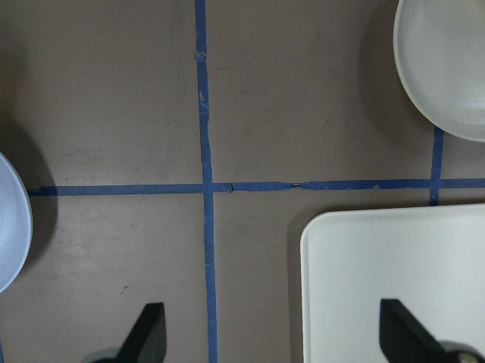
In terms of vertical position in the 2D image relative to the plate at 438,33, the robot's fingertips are further down.
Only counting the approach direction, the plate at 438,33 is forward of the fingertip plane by 19.2 cm.
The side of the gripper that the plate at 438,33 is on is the right.
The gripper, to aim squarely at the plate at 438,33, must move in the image up.
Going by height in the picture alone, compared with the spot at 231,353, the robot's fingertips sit higher.
